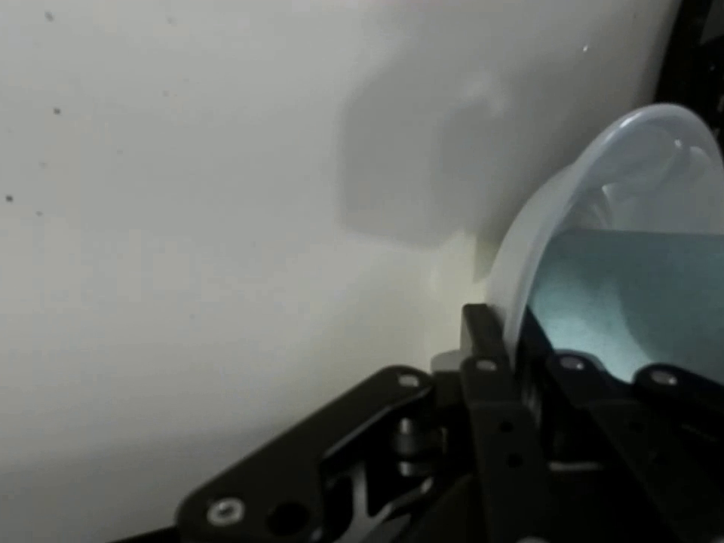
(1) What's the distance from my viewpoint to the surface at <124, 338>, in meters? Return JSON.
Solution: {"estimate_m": 0.125}
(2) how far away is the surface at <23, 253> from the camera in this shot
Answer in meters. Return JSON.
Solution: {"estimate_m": 0.111}
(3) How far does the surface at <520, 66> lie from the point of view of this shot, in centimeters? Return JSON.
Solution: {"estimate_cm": 18.4}
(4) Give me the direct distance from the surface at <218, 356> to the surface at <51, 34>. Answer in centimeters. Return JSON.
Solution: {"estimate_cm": 7.6}
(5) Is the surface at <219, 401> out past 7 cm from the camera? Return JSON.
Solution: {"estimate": true}
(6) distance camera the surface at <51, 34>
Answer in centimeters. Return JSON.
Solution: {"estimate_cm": 10.7}
